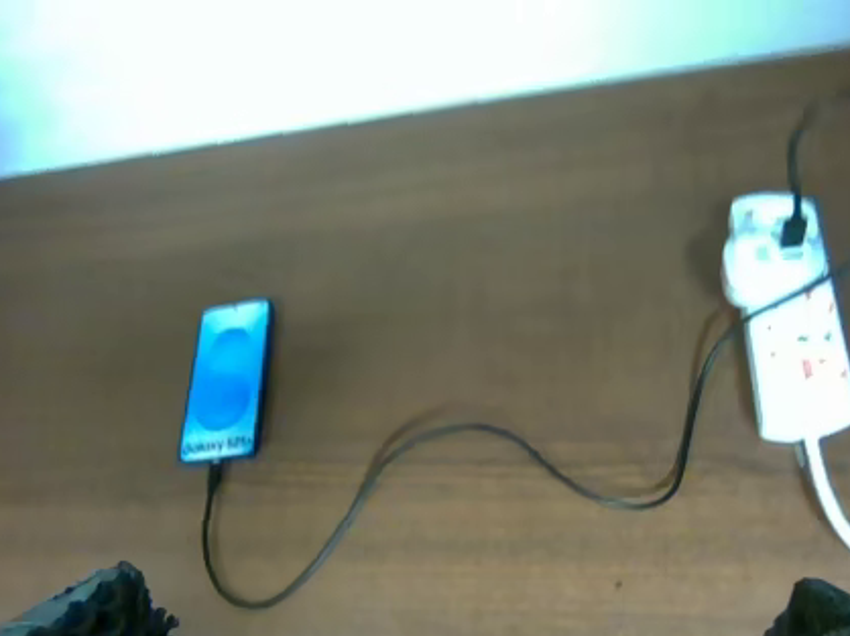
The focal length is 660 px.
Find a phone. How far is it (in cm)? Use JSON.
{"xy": [230, 362], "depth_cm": 61.1}
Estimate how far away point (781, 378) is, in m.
0.479
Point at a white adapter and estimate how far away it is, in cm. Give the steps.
Location: (800, 368)
Edges: (747, 324), (837, 304)
Apparent span = √((837 − 747)² + (324 − 304)²) = 92 px
True span ≈ 6.7 cm
Distance = focal length × true span / apparent span = 660 × 6.7 / 92 = 48.1 cm
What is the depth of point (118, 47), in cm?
66.5
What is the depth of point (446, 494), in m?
0.520
